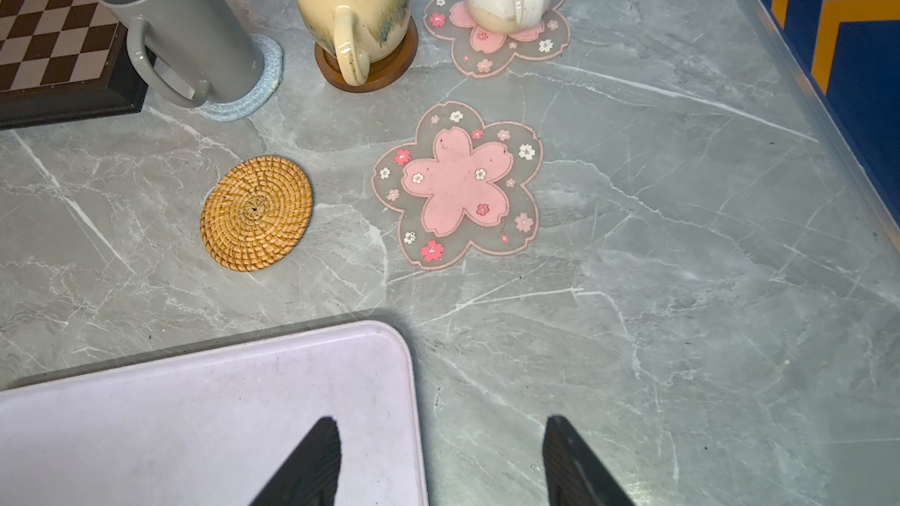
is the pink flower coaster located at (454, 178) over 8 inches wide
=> No.
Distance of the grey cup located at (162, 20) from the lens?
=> Roughly 11.7 inches.
